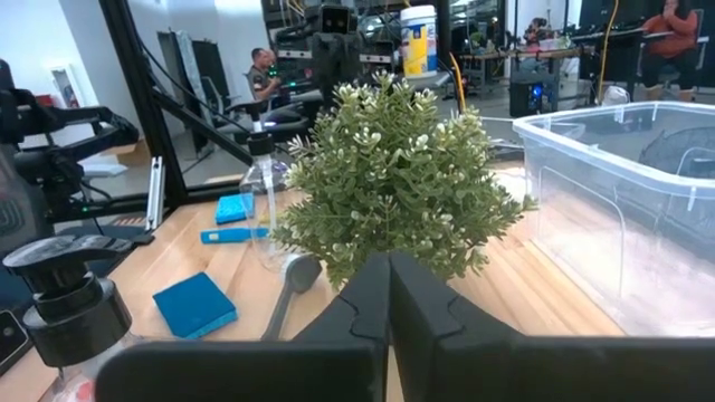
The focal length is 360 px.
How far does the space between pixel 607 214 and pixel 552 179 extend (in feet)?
0.263

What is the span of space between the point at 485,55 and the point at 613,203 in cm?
632.5

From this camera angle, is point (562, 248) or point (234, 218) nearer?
point (562, 248)

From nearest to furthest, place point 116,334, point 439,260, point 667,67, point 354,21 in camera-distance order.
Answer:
point 116,334 → point 439,260 → point 354,21 → point 667,67

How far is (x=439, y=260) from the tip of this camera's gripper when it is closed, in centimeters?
11.8

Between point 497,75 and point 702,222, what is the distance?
654.8 cm

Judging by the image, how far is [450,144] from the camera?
23.5 centimetres

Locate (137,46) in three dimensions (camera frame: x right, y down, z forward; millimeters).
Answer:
(-389, -283, 646)

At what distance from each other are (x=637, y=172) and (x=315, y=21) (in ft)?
1.662

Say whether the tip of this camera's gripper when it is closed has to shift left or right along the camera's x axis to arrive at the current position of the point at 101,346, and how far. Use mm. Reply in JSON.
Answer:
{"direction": "left", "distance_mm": 111}

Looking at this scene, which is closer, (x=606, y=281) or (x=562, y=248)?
(x=606, y=281)

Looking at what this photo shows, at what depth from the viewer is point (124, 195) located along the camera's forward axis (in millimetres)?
806

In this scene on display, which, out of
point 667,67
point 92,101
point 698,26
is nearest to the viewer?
point 698,26

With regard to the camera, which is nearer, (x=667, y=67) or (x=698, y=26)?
(x=698, y=26)

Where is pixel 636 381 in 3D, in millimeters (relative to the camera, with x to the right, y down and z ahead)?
(29, 18, 36)

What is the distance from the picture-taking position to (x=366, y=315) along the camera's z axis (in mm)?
66

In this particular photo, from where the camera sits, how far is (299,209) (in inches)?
9.45

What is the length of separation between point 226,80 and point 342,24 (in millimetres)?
5472

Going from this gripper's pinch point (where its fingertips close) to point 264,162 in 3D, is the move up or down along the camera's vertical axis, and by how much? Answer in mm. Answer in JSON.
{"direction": "up", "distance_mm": 66}

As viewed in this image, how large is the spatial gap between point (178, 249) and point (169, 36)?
5.699m

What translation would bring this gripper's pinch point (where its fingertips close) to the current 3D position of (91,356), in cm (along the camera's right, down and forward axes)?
(-11.3, 4.1, 3.1)

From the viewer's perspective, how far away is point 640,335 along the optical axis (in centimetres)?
29.7

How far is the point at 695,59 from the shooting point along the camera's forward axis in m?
4.452

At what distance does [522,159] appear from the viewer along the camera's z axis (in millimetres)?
759

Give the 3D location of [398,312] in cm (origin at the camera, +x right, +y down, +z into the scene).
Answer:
(1.0, 2.6, 8.6)

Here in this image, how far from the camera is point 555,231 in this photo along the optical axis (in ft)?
1.350

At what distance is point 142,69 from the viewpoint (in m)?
0.656
